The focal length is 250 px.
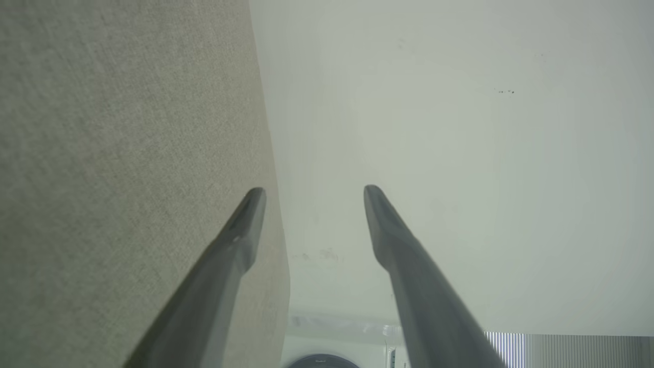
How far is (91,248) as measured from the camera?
4.66 inches

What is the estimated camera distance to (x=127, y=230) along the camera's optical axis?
138mm

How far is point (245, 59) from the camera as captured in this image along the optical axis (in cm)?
26.6

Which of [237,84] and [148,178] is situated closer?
[148,178]

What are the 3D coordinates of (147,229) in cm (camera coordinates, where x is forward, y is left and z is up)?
(15.1, 11.1, -3.3)

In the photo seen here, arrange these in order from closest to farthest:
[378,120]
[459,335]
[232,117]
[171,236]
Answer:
[459,335]
[171,236]
[232,117]
[378,120]

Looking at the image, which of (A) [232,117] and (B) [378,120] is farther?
(B) [378,120]

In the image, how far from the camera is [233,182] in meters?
0.257

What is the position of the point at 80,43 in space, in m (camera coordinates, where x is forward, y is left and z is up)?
(0.105, 0.110, 0.059)

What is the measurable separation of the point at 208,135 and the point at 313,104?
342 mm

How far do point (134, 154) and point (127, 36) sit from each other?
0.205ft

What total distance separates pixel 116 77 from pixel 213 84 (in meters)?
0.089

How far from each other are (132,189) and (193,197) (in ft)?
0.184

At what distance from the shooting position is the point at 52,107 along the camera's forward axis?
0.097 metres

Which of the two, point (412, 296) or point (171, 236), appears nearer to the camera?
point (412, 296)

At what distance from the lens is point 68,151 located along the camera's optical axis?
105 millimetres

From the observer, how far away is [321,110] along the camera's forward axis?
52.4 centimetres

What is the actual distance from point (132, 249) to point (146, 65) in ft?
0.350

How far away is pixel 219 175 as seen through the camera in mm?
230

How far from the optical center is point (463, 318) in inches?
2.15

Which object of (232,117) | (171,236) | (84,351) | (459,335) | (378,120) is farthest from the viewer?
(378,120)

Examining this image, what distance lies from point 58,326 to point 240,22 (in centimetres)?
26.8

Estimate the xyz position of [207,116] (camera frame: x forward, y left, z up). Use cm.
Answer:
(20.3, 9.8, 4.8)
